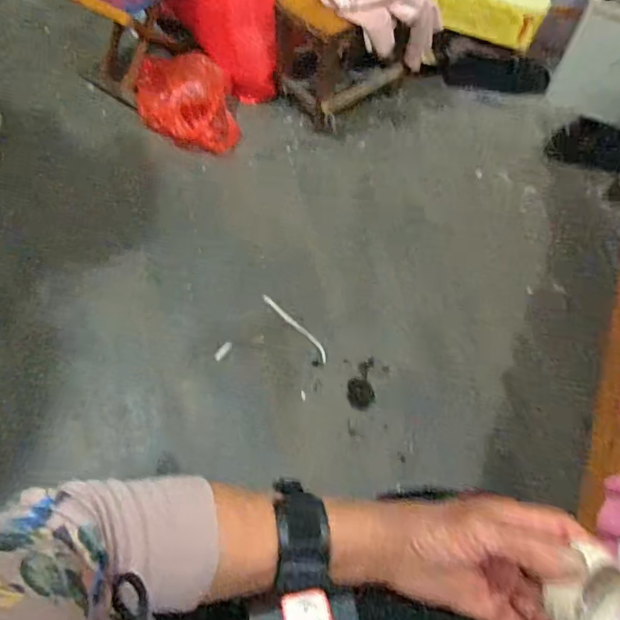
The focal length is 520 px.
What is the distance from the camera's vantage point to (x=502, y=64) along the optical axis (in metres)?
1.319

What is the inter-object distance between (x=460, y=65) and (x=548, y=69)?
0.204 meters

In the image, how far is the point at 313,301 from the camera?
1118 millimetres

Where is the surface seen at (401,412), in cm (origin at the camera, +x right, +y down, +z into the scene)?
(14.7, 16.2, 99.9)

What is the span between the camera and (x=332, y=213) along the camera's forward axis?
1.191m

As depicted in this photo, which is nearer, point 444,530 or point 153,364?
point 444,530

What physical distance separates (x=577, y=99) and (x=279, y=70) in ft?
2.401

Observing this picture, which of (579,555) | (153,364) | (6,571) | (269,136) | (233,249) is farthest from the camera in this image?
(269,136)

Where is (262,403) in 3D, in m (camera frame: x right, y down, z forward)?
(-0.094, 0.157, 0.990)

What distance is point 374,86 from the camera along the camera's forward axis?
49.35 inches

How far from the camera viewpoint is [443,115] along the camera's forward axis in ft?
4.332

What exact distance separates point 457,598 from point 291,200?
0.886 meters

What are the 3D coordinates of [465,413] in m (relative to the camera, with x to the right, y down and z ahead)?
(0.260, 0.163, 1.029)

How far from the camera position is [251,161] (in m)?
1.198

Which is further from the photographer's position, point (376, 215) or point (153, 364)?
point (376, 215)

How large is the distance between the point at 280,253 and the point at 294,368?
25.6cm

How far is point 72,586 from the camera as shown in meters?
0.267

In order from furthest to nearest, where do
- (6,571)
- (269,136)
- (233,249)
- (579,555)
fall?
(269,136) > (233,249) > (579,555) > (6,571)

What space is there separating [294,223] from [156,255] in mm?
317

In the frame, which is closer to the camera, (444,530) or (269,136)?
(444,530)

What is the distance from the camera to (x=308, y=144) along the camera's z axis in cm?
124.0

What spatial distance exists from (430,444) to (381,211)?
1.650ft

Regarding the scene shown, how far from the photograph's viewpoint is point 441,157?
1261 millimetres
